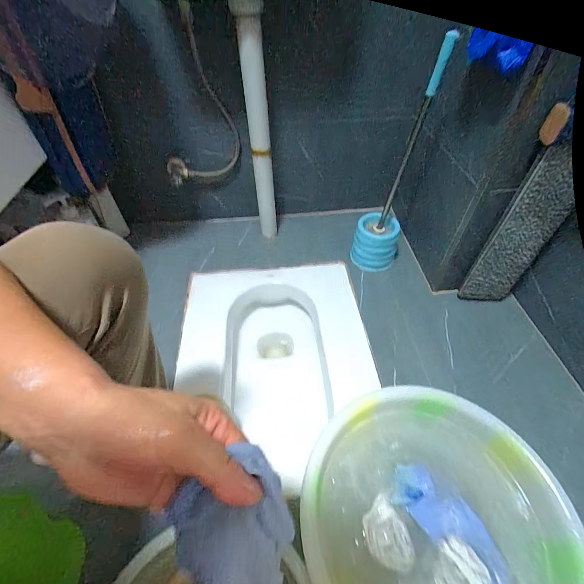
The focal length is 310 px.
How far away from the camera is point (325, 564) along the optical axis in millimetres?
420

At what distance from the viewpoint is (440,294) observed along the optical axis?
81.0cm

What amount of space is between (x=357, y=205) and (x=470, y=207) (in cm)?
38.2

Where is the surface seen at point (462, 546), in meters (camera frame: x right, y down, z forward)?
(0.234, 0.349, 0.431)

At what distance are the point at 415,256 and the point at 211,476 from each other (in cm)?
77.8

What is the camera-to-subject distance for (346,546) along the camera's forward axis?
43.6 centimetres

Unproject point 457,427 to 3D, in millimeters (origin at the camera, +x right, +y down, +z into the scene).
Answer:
(274, 225, 520)

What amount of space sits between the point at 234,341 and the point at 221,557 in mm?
862

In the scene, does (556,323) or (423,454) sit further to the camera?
(556,323)

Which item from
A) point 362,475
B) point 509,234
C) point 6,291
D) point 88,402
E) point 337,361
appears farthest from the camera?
point 337,361

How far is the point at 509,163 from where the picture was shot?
2.015 feet

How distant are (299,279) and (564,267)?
61.1cm

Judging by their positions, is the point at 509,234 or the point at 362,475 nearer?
the point at 362,475

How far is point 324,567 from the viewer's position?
418 mm

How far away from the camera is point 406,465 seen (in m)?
0.502

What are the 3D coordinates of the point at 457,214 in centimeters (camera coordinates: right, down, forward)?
(38.3, -17.9, 72.6)

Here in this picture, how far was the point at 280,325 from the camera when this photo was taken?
978 millimetres

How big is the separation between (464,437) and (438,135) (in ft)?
1.867

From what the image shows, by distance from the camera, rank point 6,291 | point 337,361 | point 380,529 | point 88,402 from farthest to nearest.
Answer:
point 337,361 → point 380,529 → point 6,291 → point 88,402

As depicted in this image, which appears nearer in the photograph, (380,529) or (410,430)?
(380,529)

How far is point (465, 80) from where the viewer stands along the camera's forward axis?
549 mm

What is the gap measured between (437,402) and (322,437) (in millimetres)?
204

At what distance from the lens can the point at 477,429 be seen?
1.676ft
